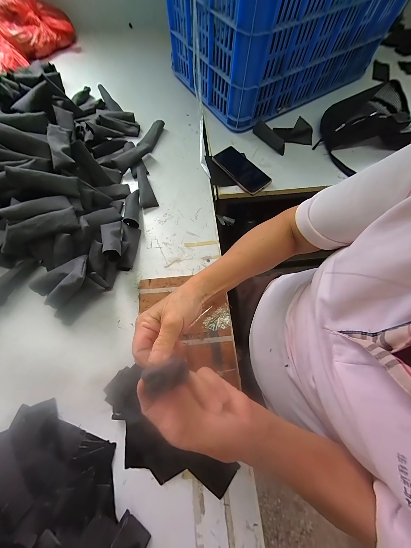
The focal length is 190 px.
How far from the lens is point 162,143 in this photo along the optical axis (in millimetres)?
562

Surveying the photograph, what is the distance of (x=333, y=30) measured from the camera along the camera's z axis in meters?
0.445

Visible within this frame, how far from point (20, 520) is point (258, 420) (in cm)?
33.4

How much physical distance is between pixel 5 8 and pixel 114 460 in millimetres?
1325

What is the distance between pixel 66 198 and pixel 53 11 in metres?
0.883

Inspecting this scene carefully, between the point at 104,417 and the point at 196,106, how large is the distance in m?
0.803

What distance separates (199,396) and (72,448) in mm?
293

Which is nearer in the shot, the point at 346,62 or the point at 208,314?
the point at 208,314

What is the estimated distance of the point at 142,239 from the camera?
0.455 metres

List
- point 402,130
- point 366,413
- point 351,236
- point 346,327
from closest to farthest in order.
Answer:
point 366,413 → point 346,327 → point 351,236 → point 402,130

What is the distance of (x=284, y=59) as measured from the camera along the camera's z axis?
0.459m

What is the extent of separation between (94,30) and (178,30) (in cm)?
75.5

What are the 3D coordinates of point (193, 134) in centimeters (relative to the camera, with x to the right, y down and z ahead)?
(-3.7, -42.3, 58.1)

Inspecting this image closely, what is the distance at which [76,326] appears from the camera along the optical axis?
386 millimetres

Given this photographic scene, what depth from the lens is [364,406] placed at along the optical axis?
0.180m

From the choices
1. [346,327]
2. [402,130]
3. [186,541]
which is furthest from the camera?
[402,130]

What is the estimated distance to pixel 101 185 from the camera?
0.481 metres

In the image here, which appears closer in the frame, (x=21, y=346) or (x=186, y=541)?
(x=186, y=541)

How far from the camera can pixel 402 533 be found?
0.558 feet

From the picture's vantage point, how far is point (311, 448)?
8.65 inches

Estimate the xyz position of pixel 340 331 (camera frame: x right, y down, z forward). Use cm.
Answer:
(15.0, 6.4, 21.4)

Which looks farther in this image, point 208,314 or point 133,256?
point 133,256

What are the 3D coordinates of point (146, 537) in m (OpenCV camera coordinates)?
(-0.086, 0.382, 0.279)
